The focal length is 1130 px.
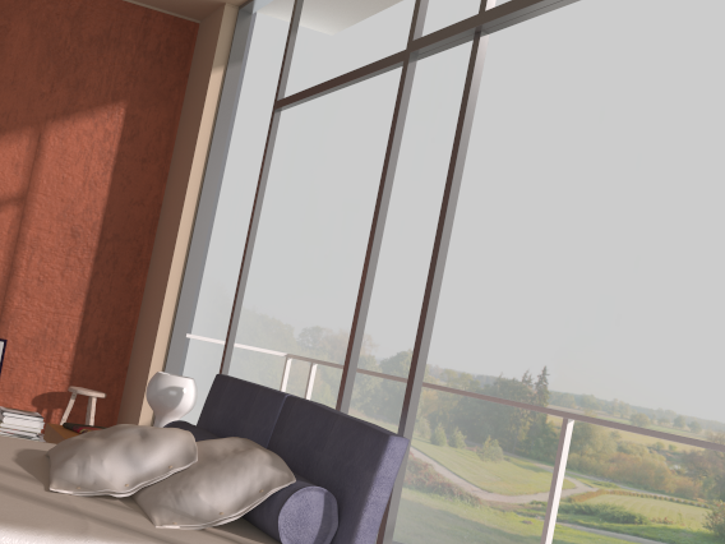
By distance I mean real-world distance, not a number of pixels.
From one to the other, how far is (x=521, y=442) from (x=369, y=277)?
19.1 m

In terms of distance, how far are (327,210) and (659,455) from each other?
8.50 metres

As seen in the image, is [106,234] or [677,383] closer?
[106,234]

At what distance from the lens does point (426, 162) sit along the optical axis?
24226 mm

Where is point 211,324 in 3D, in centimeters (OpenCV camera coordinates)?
(-336, 118, 2501)

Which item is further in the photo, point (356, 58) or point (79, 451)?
point (356, 58)

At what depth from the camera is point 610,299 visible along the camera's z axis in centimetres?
2290

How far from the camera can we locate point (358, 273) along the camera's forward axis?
79.7 ft

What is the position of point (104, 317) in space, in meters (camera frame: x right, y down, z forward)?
(-1.69, 0.30, 7.34)

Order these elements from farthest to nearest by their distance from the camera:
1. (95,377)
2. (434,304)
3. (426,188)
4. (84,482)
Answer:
(426,188) → (95,377) → (434,304) → (84,482)

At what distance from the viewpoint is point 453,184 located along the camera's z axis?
13.4ft

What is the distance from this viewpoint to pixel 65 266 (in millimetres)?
7238

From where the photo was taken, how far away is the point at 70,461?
345 cm

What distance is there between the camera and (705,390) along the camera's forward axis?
73.0 ft

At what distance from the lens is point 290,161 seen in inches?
985

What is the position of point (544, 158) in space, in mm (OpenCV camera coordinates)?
(3742, -2329, 23608)

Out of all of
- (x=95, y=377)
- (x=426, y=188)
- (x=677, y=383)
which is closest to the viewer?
(x=95, y=377)

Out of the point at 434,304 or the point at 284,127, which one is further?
the point at 284,127

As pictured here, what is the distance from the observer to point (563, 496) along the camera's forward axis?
2263cm

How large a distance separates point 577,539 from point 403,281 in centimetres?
627

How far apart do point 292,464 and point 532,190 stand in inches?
805

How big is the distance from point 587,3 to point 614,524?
10596 mm

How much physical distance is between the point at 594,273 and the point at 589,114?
3.30 metres
